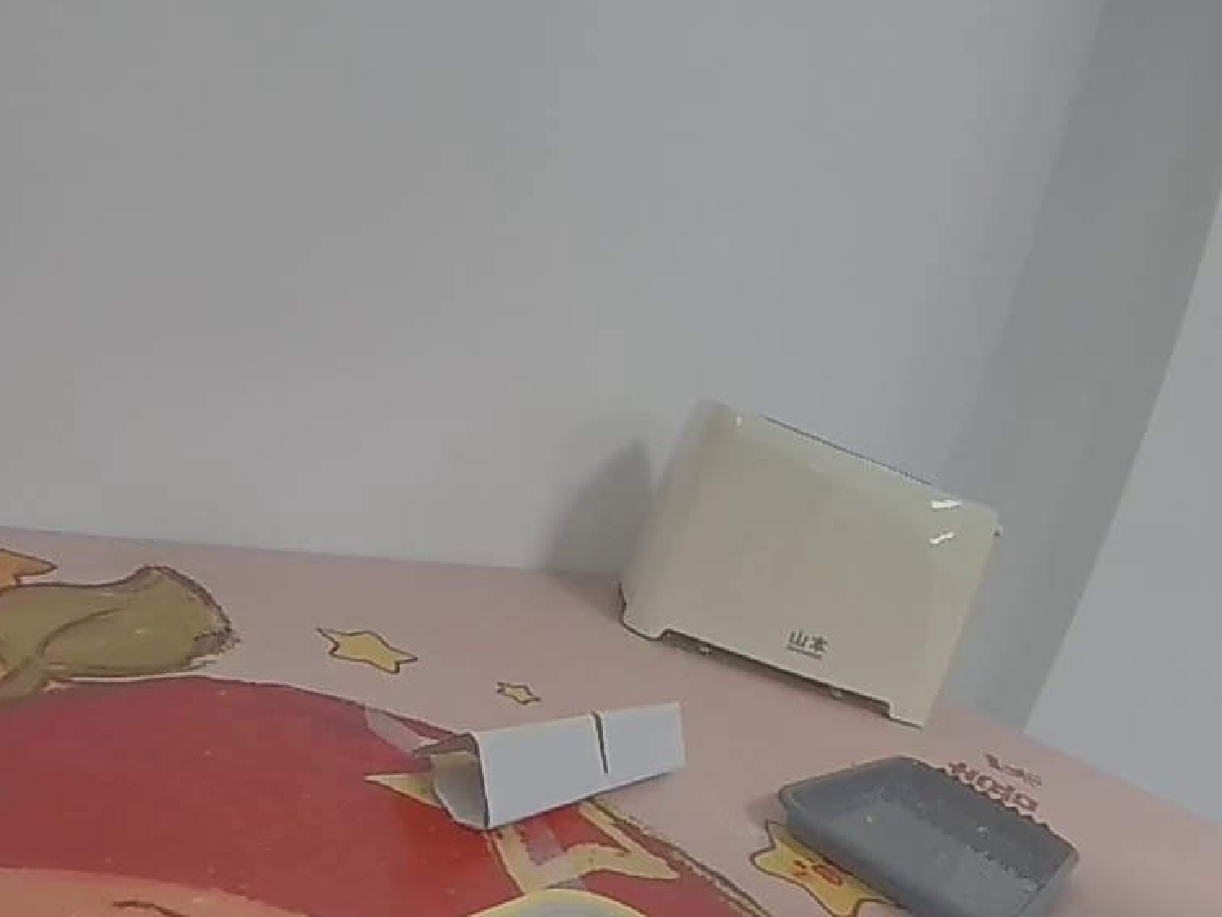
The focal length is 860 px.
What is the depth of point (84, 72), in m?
0.267
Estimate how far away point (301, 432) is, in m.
0.423
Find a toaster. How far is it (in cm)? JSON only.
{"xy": [786, 551], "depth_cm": 56.9}
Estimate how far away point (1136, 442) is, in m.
1.330
